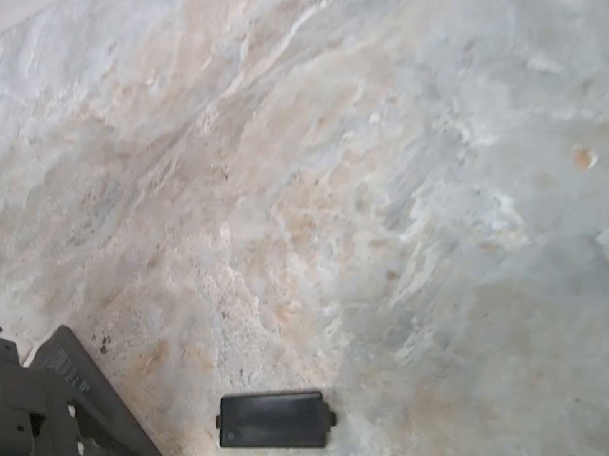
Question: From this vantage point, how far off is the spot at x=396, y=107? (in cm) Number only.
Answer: 25.9

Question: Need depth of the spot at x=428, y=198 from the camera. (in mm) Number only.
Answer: 229

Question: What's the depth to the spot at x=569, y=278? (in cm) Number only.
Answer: 19.6

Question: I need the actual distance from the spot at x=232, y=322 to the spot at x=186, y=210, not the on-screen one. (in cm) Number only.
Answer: 8.5

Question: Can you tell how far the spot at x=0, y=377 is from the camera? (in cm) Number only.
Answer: 12.9

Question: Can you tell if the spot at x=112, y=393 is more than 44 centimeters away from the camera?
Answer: No.

